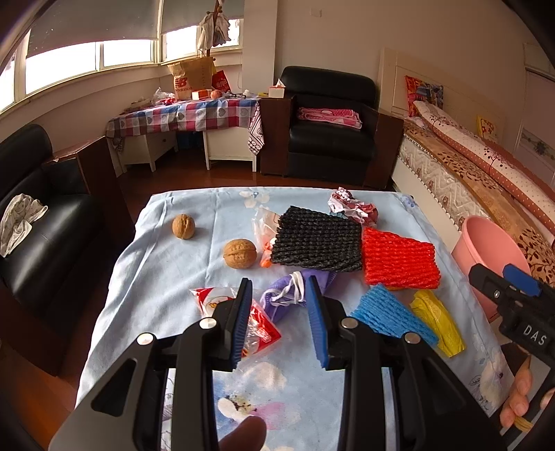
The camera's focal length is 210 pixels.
1. Compare the depth of the checked cloth at (x=184, y=115) and the crumpled foil wrapper at (x=354, y=206); which is closer to the camera?
The crumpled foil wrapper
2. How far off is the light blue cloth at (x=167, y=278) from whoever took this picture?
23.3 cm
3. farther from camera: the black armchair at (x=330, y=128) than the purple bag at (x=288, y=295)? (Y/N)
Y
4. Distance, the spot at (x=229, y=154) to the light blue cloth at (x=167, y=278)?
136.2 cm
